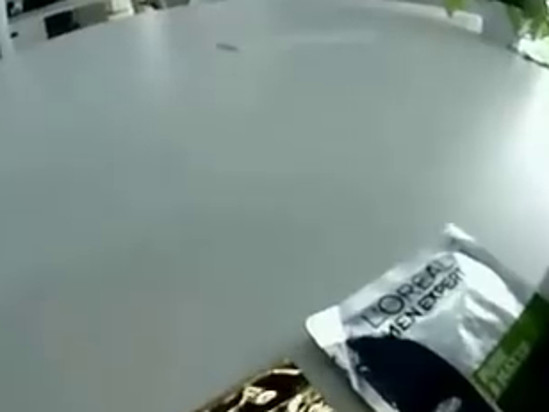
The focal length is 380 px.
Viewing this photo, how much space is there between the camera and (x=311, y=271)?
18.0 centimetres

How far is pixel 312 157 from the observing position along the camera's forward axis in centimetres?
26.3

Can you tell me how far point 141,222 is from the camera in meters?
0.21

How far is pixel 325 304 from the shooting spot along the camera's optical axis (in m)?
0.16

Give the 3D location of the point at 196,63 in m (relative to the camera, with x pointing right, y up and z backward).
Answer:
(-0.093, 0.184, -0.452)

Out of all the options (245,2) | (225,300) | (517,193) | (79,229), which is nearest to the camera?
(225,300)

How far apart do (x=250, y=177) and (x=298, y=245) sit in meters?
0.07

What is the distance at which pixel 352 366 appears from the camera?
0.14 metres

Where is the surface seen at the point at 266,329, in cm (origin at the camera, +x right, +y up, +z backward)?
(-0.3, -5.1, -15.3)

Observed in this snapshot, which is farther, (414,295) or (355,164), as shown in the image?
(355,164)

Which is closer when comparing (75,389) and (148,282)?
(75,389)

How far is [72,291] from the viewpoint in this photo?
0.17 metres

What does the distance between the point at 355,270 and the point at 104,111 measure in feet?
0.94

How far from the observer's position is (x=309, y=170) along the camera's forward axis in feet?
0.82

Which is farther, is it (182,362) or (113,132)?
(113,132)

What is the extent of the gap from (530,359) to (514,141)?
0.27 metres

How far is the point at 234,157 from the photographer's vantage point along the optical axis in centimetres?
26.1

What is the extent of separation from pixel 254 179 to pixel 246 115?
0.328 feet

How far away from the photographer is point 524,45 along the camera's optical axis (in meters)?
0.86

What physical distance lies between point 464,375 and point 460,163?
0.19 metres

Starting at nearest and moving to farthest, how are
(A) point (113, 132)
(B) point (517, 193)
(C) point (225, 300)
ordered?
(C) point (225, 300) < (B) point (517, 193) < (A) point (113, 132)

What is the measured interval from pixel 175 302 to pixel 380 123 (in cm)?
23.6

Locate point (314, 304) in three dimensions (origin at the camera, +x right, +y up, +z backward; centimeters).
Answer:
(1.8, -4.3, -16.4)
